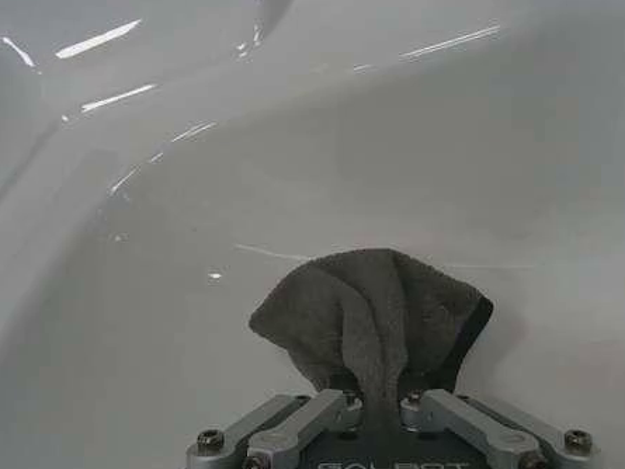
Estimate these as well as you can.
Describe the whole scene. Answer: A robotic gripper at the bottom of the view is holding a dark grey cloth. Behind it is a smooth, glossy white surface that curves like the inside of a tub or basin. Bright streaks of light reflect off the surface, mostly toward the upper left.
ok so the point at <509, 225> and the point at <569, 134>, which one is further away from the camera in this shot Answer: The point at <509, 225>.
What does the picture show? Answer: A gripper holds a dark grey cloth against a shiny, curved white surface.
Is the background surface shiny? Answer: Yes, it is glossy and shows bright reflections.
